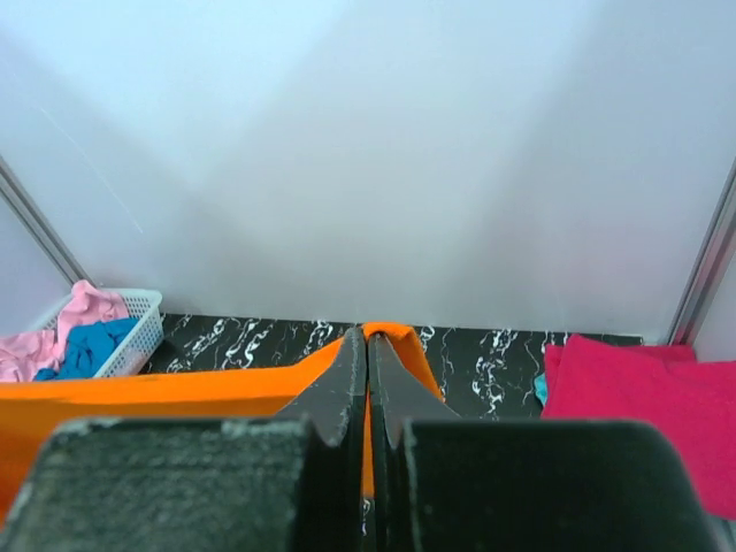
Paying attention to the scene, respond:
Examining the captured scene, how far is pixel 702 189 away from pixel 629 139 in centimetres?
12.6

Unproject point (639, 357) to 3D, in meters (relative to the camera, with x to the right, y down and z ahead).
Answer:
(0.396, 0.113, 0.661)

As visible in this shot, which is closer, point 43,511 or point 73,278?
point 43,511

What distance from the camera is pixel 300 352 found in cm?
87.7

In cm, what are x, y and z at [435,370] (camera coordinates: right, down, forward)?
(11.0, 15.8, 79.3)

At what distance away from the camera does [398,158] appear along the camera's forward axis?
651mm

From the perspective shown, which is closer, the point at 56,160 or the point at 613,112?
the point at 613,112

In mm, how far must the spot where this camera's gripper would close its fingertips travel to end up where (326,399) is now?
62

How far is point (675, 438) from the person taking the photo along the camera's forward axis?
1.865 ft

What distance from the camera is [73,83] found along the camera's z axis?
0.68 metres

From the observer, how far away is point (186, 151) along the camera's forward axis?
0.72m

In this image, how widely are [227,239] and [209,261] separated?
0.08 meters

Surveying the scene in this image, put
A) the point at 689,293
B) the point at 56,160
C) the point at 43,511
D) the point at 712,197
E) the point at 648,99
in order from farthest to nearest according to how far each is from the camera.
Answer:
the point at 56,160 > the point at 689,293 > the point at 712,197 > the point at 648,99 > the point at 43,511

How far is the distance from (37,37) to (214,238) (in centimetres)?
38.4

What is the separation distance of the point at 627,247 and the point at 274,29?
585 millimetres

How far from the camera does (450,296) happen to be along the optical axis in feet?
2.67

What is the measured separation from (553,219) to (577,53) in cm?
22.9

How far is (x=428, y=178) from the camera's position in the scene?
0.67m

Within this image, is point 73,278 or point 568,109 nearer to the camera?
point 568,109

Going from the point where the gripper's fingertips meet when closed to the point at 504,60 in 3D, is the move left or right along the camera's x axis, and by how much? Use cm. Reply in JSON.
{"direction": "right", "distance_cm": 16.0}

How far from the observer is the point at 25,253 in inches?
35.21

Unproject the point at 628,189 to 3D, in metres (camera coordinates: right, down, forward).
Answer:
(0.350, -0.126, 0.611)

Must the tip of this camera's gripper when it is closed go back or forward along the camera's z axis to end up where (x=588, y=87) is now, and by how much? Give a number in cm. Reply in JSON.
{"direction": "forward", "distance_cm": 38.9}

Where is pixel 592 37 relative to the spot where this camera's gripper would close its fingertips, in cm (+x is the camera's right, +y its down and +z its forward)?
(25.0, -29.4, 35.3)

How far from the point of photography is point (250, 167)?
0.71m

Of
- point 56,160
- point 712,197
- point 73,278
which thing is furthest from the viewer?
point 73,278

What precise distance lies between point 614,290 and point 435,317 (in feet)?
1.01
